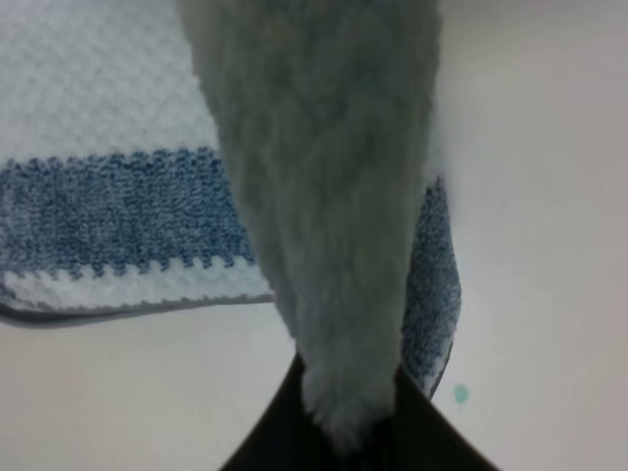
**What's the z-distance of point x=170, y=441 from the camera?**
Close to 27.5 cm.

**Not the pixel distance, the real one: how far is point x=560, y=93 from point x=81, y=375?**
The distance is about 22.5 cm.

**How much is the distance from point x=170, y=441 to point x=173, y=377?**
Looks like 3.5 cm.

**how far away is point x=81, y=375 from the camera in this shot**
Point x=81, y=375 sits about 26.6 cm away.

